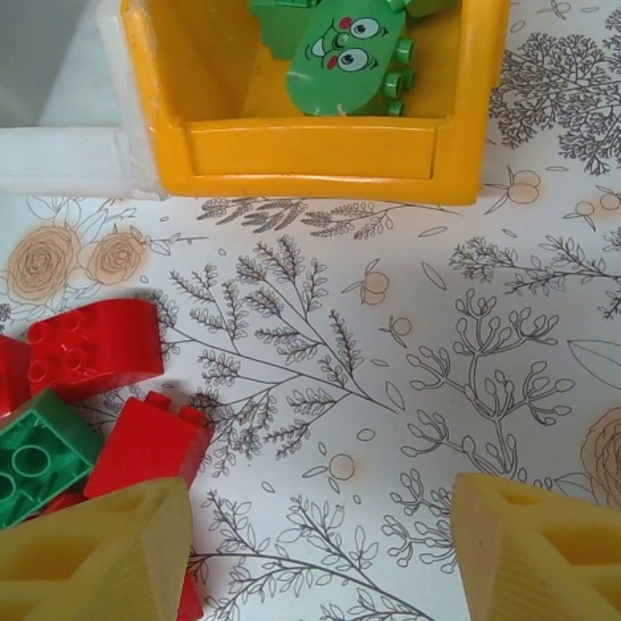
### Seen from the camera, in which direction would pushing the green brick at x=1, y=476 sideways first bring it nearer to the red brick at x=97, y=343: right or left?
right

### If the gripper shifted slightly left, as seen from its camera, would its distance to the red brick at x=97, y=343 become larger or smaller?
smaller

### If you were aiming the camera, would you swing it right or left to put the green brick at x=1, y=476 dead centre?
left

